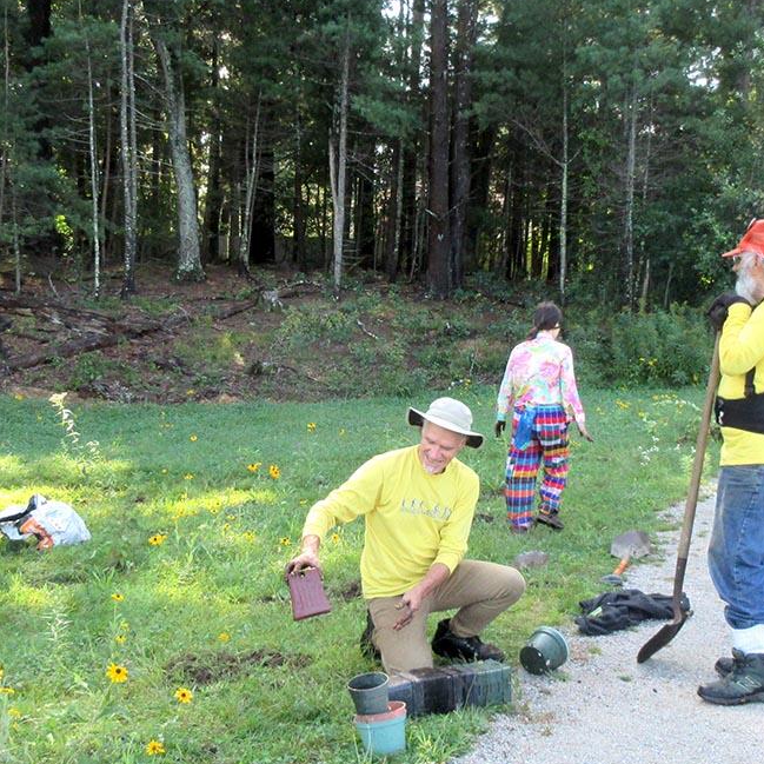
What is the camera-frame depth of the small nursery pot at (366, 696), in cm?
407.4
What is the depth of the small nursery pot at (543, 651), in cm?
500.0
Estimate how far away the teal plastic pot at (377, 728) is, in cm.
410.5
